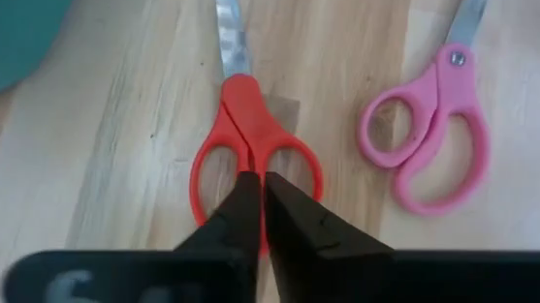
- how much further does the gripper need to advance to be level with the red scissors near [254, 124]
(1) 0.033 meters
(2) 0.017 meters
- 1
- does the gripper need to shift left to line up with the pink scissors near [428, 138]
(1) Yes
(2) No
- 2
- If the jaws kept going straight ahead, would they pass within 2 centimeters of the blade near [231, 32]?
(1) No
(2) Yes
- 1
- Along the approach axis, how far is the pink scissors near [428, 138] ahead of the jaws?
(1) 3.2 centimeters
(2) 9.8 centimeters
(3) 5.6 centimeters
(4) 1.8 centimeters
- 1
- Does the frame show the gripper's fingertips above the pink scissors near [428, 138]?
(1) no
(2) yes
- 1
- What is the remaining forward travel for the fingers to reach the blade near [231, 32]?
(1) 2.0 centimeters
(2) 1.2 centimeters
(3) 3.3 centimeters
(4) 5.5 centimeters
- 4
